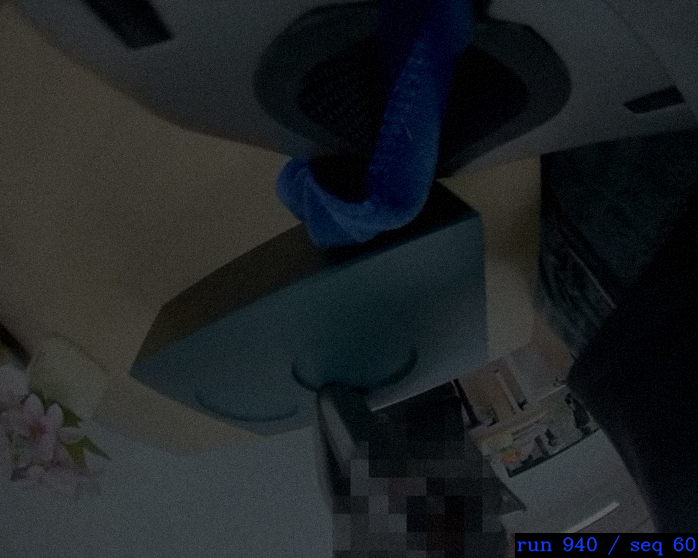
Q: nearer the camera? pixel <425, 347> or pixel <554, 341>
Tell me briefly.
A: That would be pixel <425, 347>.
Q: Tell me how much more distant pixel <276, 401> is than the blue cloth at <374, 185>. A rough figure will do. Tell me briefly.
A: Around 73 millimetres, I think.
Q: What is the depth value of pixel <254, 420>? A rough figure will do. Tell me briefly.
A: That's 186 millimetres.
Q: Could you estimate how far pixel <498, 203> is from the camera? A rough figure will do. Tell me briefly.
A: I'd say 144 millimetres.
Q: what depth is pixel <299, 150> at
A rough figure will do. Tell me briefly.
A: Its depth is about 82 millimetres.
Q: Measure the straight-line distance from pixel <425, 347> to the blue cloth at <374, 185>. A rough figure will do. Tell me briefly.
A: About 102 millimetres.
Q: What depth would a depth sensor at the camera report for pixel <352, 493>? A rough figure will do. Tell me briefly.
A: The camera is 101 millimetres from pixel <352, 493>.
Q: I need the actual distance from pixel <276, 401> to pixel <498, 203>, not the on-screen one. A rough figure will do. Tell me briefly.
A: They're about 227 millimetres apart.
